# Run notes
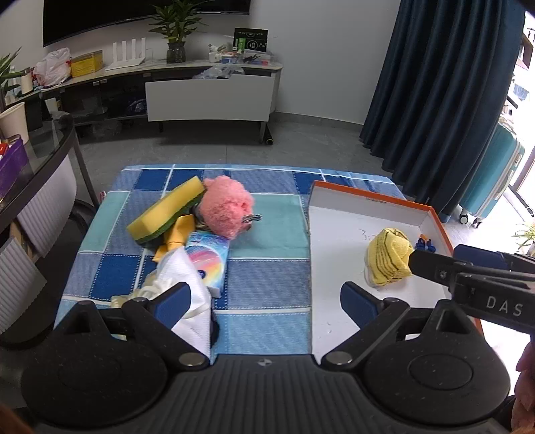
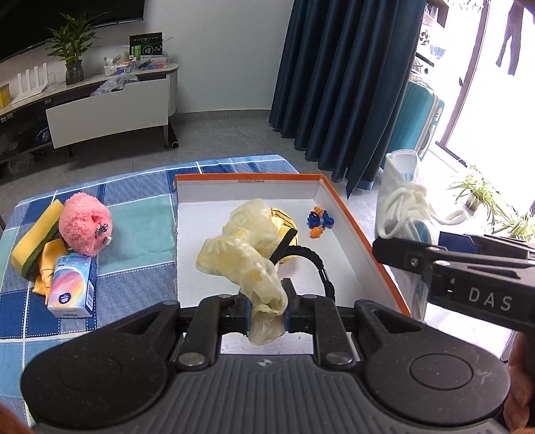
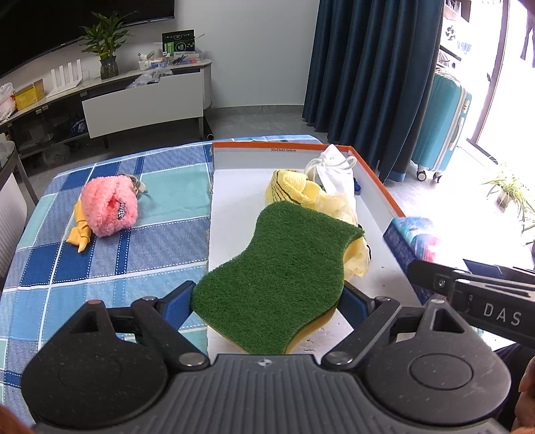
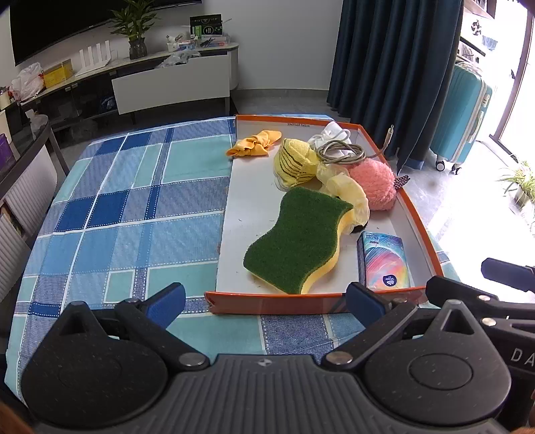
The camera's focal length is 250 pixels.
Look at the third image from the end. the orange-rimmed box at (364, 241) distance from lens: 30.2 cm
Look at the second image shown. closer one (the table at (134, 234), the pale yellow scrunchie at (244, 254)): The pale yellow scrunchie
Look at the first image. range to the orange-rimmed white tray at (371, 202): 39.0 cm
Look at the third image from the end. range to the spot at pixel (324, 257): 33.1 cm
